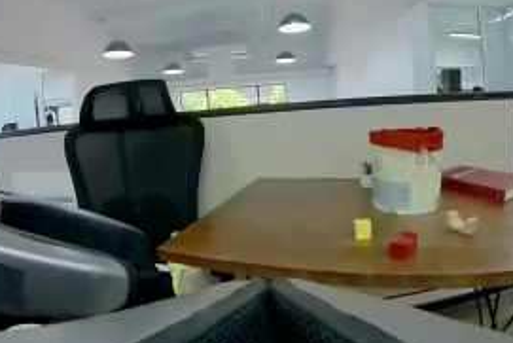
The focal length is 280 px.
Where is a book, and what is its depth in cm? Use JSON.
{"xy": [485, 184], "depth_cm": 66.2}
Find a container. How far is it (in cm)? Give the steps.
Position in the image: (404, 163)
Edges: (373, 170), (440, 170)
Size in the image = 440 - 373 = 67 px
Actual size ≈ 16.0 cm
Distance from the camera = focal length * actual size / size in the image = 280 * 16.0 / 67 = 66.9 cm
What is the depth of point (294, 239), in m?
0.570
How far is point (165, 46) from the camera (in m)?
5.685
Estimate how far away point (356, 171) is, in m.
1.126
